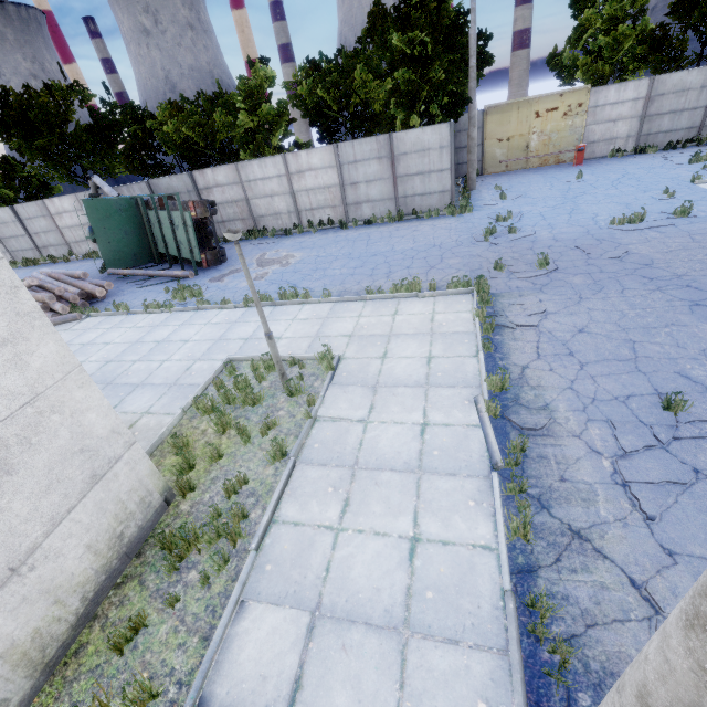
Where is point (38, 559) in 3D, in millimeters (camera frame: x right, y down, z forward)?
(-3393, 2216, 3803)

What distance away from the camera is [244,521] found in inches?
200

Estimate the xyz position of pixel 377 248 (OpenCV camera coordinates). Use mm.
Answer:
(985, -4374, 14656)

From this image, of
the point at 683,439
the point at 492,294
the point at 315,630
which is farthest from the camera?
the point at 492,294

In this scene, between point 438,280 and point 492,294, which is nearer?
point 492,294

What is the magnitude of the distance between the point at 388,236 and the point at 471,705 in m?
15.1

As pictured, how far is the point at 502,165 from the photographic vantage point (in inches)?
923

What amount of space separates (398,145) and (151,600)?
1837 cm

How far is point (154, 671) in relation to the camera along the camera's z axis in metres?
3.78

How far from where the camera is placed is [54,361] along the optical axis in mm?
3992

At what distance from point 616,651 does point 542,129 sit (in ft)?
87.5

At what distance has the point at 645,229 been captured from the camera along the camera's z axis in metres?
11.5

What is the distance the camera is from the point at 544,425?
548 cm

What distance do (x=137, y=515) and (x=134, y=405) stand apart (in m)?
3.77

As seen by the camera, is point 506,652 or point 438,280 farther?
point 438,280

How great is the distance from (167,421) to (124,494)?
2.71m

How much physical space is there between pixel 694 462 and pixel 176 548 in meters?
6.90

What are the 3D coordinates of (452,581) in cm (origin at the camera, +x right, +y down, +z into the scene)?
(112, 258, 400)

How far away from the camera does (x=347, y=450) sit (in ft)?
19.2

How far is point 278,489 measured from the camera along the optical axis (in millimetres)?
5270

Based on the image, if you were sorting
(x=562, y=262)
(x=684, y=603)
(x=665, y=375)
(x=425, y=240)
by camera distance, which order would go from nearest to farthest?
(x=684, y=603) → (x=665, y=375) → (x=562, y=262) → (x=425, y=240)

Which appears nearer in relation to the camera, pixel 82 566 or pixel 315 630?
pixel 315 630

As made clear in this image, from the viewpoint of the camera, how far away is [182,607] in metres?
4.27
